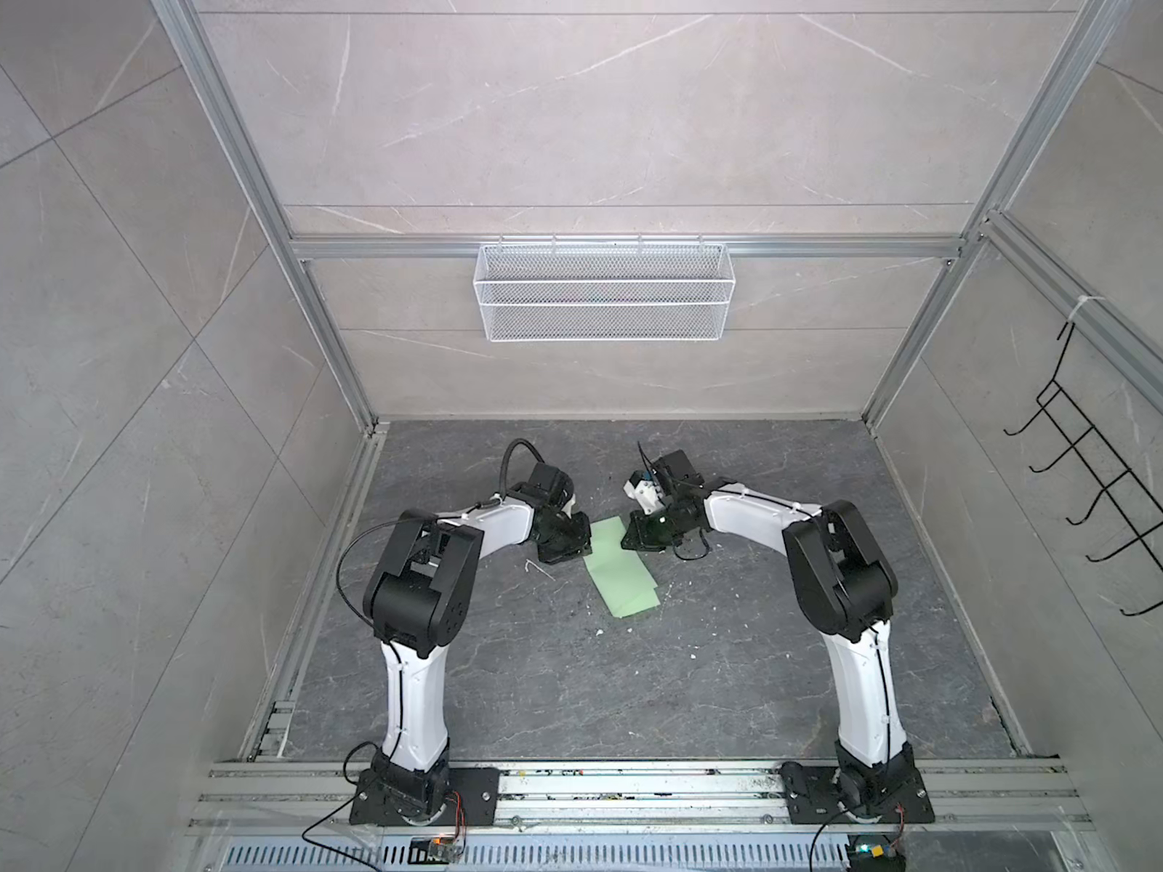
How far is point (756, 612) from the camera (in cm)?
93.3
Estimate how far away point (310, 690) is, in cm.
85.1
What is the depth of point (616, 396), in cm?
123.7
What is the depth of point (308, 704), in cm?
83.6
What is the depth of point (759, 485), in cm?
113.4
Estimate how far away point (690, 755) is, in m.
0.788
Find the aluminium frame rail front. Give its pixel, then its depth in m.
(259, 796), 0.760 m
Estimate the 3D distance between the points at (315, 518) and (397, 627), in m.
0.642
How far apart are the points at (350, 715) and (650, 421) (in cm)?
81.5
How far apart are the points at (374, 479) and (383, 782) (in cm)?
62.9
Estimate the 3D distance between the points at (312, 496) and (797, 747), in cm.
96.3
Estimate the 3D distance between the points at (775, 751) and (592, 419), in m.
0.748
